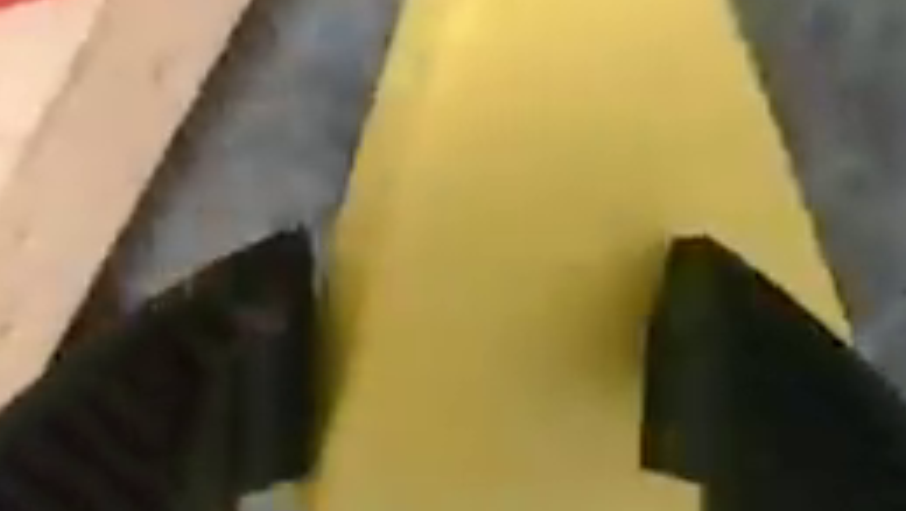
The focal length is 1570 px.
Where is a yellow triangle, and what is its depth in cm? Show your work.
Position in the image: (568, 113)
Endpoints: (389, 57), (792, 172)
Size in the image = sqrt((792 - 389)^2 + (172 - 57)^2) = 419 px
Physical size: about 3.4 cm
Distance = focal length * physical size / size in the image = 1570 * 3.4 / 419 = 12.7 cm
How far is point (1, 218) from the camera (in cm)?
12.6
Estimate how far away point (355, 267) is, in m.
0.125
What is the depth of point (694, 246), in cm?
12.4
